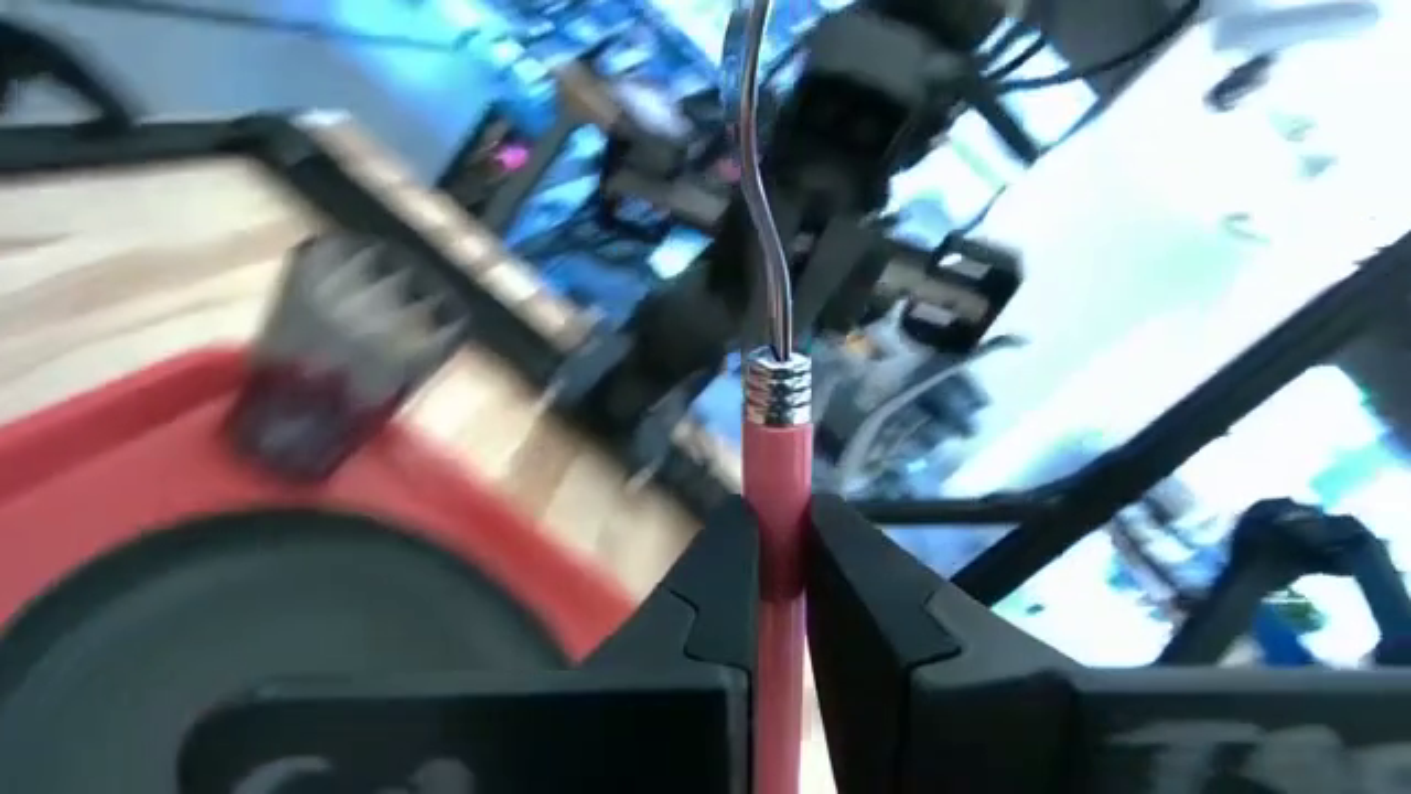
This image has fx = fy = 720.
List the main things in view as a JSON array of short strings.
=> ["gripper jaws", "tool handle", "bent metal rod", "red tray-like object", "dark round surface", "clear container", "wooden surface", "black bars"]
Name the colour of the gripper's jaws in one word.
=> Black
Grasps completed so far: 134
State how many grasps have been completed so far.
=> 134 grasps have been completed so far.
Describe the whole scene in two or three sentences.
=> Black gripper jaws hold a slim handle with a silver collar and a bent metal shaft. Behind it, a tilted and blurry view shows a wooden surface, a red object with a dark round area, and a see-through container with a dark red lower part. The rest of the background is a bright clutter of black equipment and bars.
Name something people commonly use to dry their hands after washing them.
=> A towel
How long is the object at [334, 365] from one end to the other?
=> ~0.131 m
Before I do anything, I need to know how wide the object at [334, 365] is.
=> ~0.078 m
